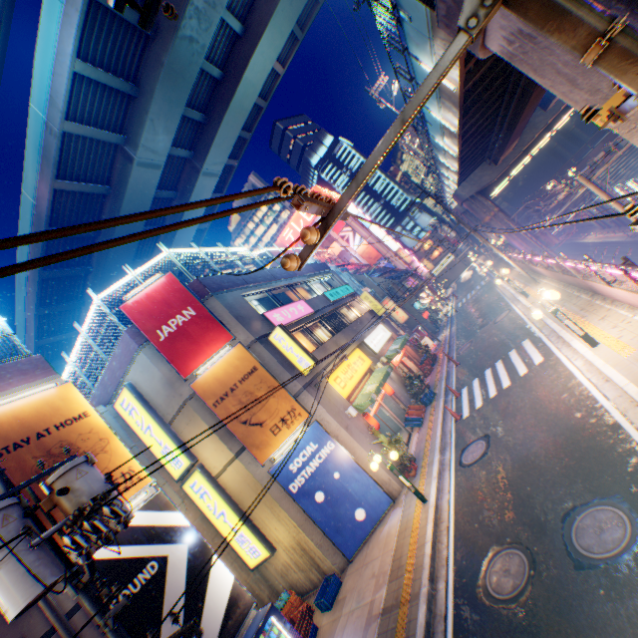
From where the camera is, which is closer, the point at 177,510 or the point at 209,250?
the point at 177,510

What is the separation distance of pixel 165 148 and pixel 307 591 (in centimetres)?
2519

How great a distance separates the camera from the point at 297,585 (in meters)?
12.7

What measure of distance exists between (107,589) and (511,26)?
505 inches

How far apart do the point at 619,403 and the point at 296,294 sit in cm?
1717

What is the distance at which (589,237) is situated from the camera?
40.4 m

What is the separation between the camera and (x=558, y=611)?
17.6ft

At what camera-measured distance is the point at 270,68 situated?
73.4ft

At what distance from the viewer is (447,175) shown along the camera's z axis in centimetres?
3042

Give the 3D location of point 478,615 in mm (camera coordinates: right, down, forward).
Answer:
(3220, 6007, 6461)

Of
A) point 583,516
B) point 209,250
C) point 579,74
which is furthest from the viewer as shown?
point 209,250

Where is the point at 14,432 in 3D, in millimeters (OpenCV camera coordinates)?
(-8324, 3092, 8719)

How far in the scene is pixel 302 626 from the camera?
9844mm

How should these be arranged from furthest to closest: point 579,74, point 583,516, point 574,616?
1. point 583,516
2. point 579,74
3. point 574,616

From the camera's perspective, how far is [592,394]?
875 cm

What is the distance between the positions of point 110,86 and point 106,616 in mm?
22482

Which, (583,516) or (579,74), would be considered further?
(583,516)

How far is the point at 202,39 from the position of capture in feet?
57.8

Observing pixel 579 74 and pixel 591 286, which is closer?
pixel 579 74

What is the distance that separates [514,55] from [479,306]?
25891 millimetres

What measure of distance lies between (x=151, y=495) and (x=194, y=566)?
93.0 inches

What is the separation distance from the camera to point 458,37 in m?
2.06

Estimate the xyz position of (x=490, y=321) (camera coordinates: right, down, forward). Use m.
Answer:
(12.26, 0.18, 22.73)
